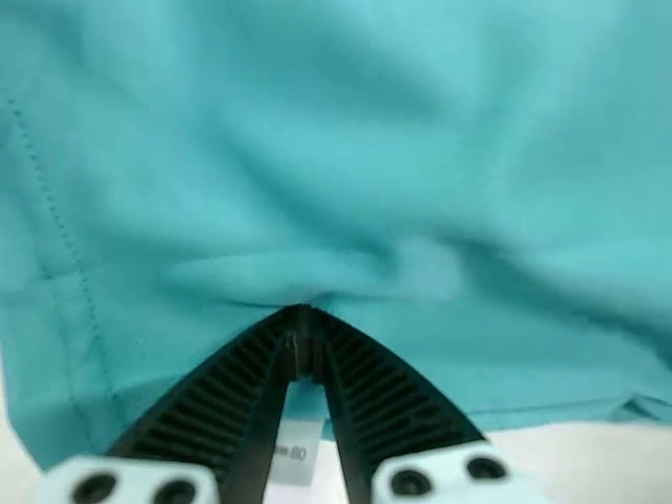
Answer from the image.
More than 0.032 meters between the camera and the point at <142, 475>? Yes.
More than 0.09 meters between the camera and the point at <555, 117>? Yes.
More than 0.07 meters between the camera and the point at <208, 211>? Yes.
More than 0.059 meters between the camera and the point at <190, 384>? Yes.
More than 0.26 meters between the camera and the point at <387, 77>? No.
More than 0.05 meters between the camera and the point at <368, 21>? Yes.
